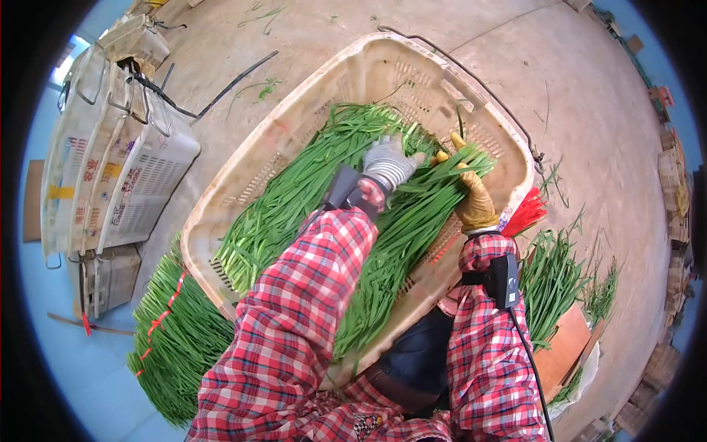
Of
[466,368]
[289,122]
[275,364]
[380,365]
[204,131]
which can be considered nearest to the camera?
[275,364]

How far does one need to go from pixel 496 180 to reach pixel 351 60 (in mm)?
434

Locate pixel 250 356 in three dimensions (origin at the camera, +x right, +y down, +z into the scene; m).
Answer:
(-0.102, 0.120, 0.160)

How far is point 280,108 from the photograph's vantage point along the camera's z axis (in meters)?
0.362

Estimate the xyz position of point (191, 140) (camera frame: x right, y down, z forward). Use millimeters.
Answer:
(-637, -308, 615)

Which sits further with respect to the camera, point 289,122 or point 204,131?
point 204,131

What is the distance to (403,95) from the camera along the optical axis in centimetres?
53.2

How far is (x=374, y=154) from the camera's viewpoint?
40.1 centimetres

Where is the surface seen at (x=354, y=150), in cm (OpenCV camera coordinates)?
(-2.2, -15.4, 46.2)

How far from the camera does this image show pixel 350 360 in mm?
383

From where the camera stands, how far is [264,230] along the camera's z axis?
393 mm

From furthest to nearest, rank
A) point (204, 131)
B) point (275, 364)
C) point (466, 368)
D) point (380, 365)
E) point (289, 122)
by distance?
point (204, 131), point (289, 122), point (380, 365), point (466, 368), point (275, 364)

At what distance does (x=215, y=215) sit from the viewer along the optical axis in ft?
1.376

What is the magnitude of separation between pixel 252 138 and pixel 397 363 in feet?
1.536

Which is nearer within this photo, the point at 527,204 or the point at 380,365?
the point at 380,365

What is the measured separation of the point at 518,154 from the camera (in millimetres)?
370

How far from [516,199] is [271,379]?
459mm

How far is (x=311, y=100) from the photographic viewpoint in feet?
1.323

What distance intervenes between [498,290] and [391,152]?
0.929 feet

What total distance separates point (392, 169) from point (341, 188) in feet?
0.354

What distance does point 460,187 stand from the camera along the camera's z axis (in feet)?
1.074

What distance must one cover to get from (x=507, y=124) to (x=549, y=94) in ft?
2.773

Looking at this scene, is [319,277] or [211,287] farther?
[211,287]
